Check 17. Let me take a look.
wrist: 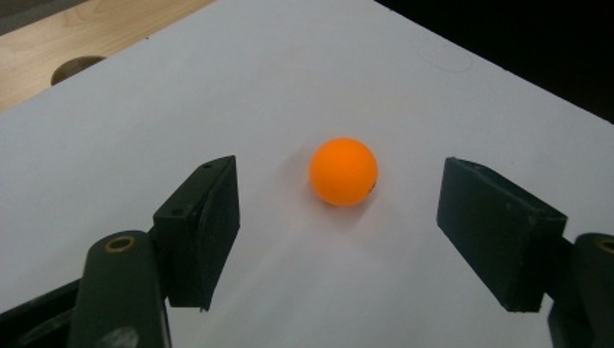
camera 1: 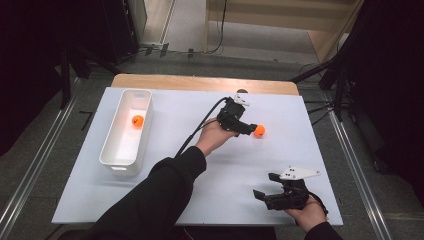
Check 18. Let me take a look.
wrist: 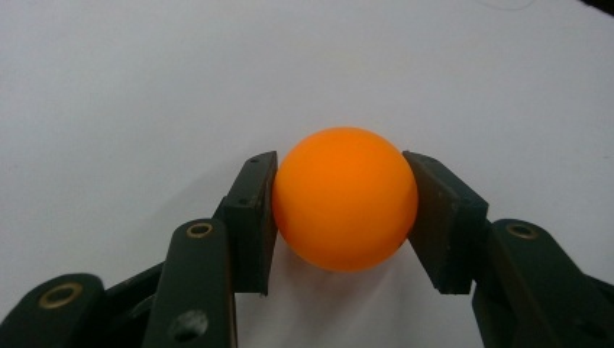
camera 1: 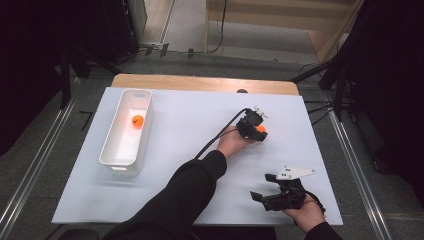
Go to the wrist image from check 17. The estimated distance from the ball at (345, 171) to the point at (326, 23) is 17.9cm.
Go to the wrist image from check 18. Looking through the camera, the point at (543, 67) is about 16.1cm away.
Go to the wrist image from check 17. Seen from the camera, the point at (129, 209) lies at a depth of 17.8cm.
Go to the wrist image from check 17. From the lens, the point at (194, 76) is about 23.7cm away.
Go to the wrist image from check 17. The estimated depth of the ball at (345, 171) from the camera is 17.3cm.
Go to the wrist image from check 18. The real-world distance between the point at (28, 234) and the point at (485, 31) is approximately 22.4cm.
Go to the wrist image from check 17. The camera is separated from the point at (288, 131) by 22.2cm.
